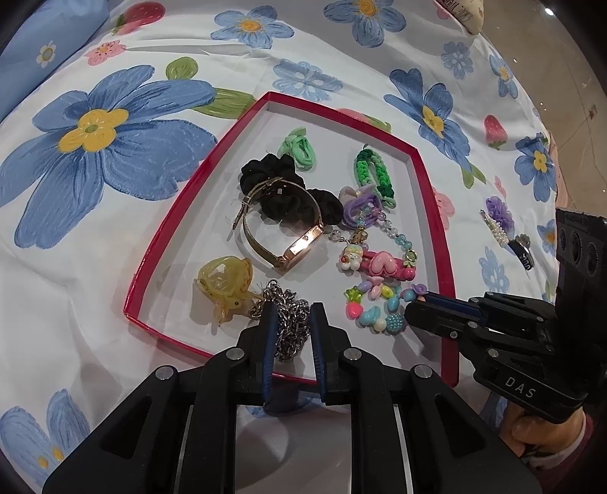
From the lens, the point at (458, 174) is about 0.33 m away.
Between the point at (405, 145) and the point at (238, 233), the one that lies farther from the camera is the point at (405, 145).
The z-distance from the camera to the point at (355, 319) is 0.15 m.
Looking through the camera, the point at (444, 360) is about 0.14 m away.
